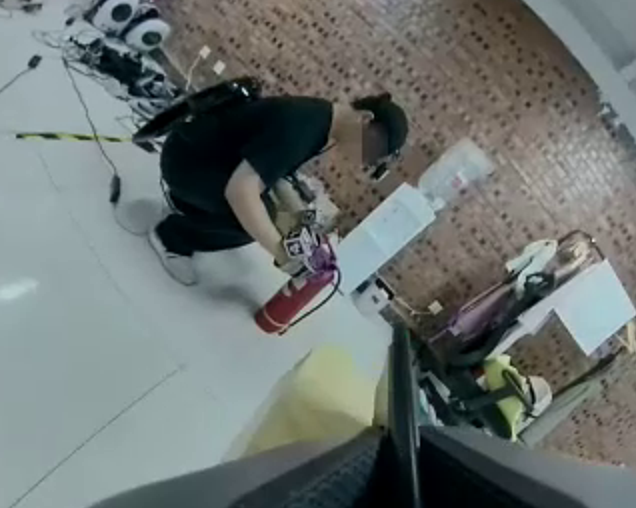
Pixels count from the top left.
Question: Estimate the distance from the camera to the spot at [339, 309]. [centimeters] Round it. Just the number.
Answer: 193

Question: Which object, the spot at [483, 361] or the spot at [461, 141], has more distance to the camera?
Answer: spot at [461, 141]

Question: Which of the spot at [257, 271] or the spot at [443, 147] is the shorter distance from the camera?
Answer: spot at [257, 271]

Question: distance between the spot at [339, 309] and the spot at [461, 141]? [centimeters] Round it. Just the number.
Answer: 134

